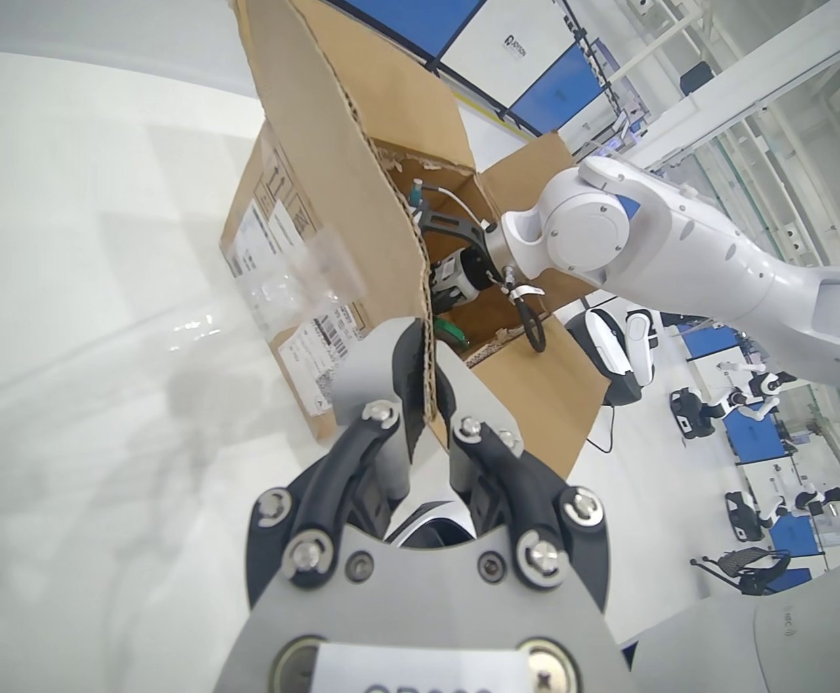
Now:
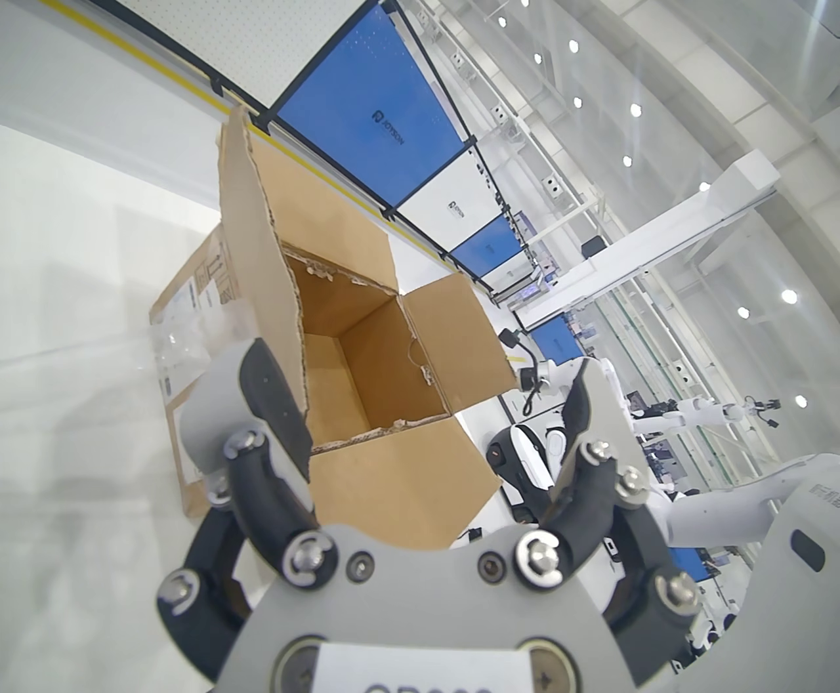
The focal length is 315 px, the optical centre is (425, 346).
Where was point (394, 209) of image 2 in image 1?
[436, 60]
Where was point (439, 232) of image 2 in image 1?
[494, 82]
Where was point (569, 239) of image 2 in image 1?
[662, 70]
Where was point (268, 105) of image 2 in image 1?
out of view
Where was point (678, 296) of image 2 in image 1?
[801, 139]
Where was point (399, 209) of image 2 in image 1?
[443, 58]
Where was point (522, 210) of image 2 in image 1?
[600, 36]
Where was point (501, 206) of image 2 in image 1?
[573, 33]
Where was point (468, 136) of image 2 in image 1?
out of view
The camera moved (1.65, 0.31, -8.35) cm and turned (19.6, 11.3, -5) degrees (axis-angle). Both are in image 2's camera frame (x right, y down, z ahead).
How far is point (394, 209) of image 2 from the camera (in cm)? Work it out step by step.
Match in image 1: (436, 60)
Lens distortion: too large to triangulate
Depth: about 314.6 cm
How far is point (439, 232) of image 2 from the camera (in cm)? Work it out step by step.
Match in image 1: (494, 82)
Lens distortion: too large to triangulate
Depth: about 377.0 cm
